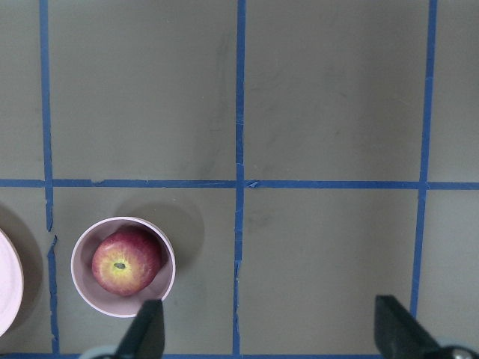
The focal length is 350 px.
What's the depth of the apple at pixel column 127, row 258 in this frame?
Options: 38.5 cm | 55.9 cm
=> 38.5 cm
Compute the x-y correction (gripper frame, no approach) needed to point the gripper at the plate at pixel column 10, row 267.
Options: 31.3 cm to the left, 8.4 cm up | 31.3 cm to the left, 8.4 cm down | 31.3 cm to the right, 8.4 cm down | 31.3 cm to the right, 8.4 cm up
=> 31.3 cm to the left, 8.4 cm down
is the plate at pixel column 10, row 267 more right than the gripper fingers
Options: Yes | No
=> No
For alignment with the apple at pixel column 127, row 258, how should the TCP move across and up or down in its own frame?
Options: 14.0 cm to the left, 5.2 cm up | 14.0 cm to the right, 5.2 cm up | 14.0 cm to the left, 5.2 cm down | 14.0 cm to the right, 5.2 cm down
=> 14.0 cm to the left, 5.2 cm down
